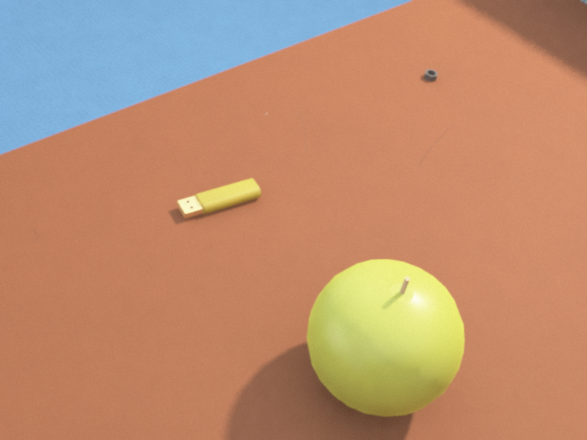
Is the nut near (431, 75) nearer to the camera than the USB stick near (219, 198), or the other way round?
USB stick
How far is point (115, 167) from me, looking through this camera in cm? Digits only.
46.6
How far does point (339, 334) lie from the point of view of this shot in cm? Digits only.
32.9
Is it the case that point (353, 389) lies farther from the camera than point (124, 249)?
no
Length of the straight line joining the USB stick near (219, 198) and point (115, 167) in cm? Digits only.
7.4
Do you think point (308, 307) or point (369, 337) is closer to the camera?
point (369, 337)
